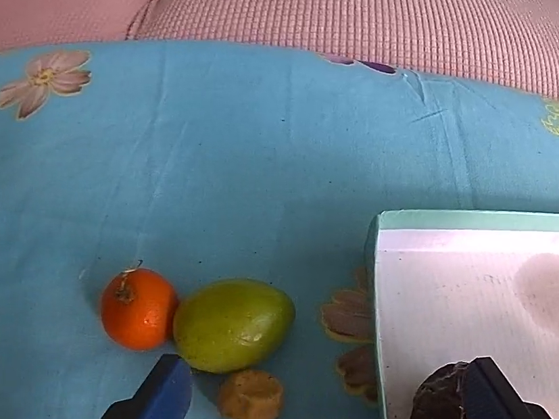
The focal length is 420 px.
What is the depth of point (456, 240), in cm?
20.8
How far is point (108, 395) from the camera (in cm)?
15.6
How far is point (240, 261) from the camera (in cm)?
20.1
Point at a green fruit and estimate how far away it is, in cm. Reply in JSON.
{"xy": [231, 324], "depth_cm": 15.4}
